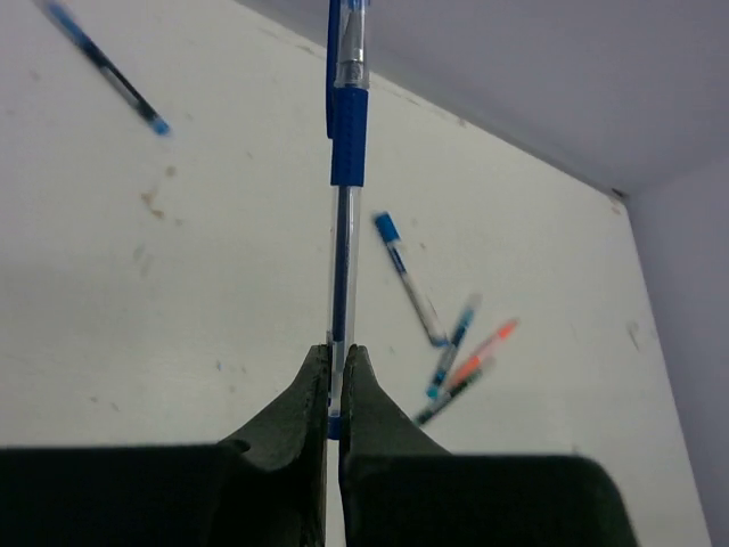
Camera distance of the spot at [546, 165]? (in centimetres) 68.5
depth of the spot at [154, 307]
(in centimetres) 30.1
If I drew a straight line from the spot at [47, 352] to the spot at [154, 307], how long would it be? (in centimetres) 6.5
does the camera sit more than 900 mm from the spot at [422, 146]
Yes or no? no
